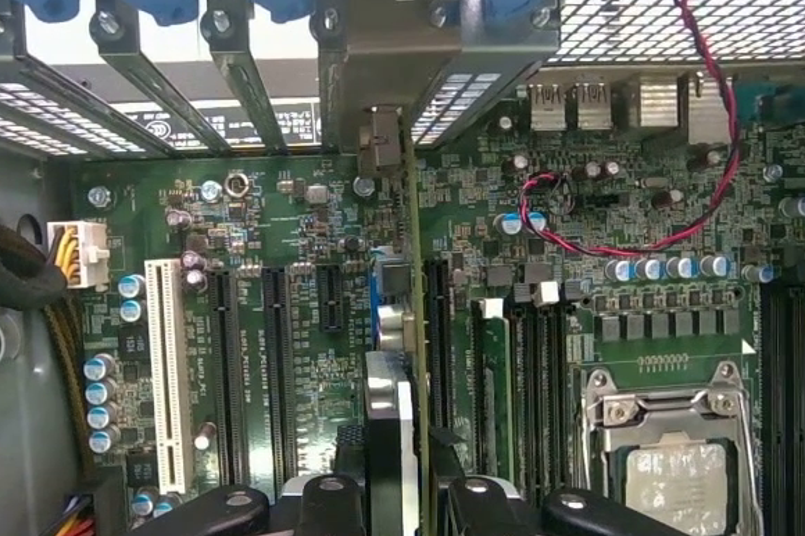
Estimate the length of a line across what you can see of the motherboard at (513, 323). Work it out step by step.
True span ≈ 27.7 cm
Edge pixels: (83, 297), (766, 339)
Apparent span = √((766 − 83)² + (339 − 297)²) = 684 px
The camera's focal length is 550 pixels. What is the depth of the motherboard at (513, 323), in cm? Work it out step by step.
Depth = focal length × true span ÷ apparent span = 550 × 27.7 ÷ 684 = 22.3 cm
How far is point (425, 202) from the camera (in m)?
0.215
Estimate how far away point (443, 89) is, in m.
0.130
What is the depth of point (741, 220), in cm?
22.5
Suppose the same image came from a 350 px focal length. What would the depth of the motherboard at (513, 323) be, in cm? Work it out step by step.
Depth = focal length × true span ÷ apparent span = 350 × 27.7 ÷ 684 = 14.2 cm
